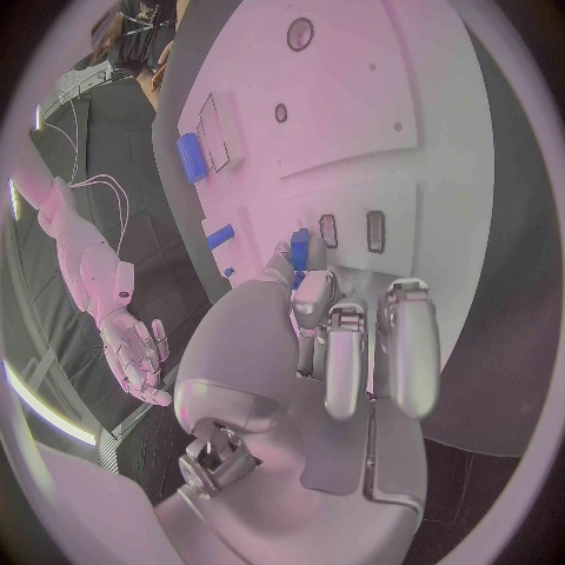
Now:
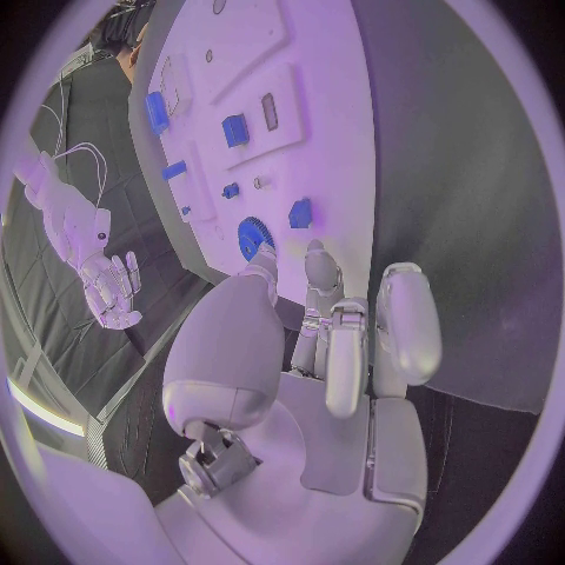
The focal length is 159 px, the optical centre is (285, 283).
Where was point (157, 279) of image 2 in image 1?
[180, 305]
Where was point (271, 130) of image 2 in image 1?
[371, 253]
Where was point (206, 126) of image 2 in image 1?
[266, 199]
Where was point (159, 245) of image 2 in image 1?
[183, 272]
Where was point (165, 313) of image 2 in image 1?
[186, 338]
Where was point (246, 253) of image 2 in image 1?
hidden
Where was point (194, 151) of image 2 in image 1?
[246, 218]
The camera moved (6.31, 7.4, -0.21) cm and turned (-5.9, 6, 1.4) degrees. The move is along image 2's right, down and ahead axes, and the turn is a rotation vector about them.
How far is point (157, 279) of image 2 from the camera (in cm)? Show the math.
Match in image 1: (180, 305)
Lens distortion: too large to triangulate
Depth ≈ 98.1 cm
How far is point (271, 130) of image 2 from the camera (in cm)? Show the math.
Match in image 1: (371, 253)
Lens distortion: too large to triangulate
Depth ≈ 11.1 cm
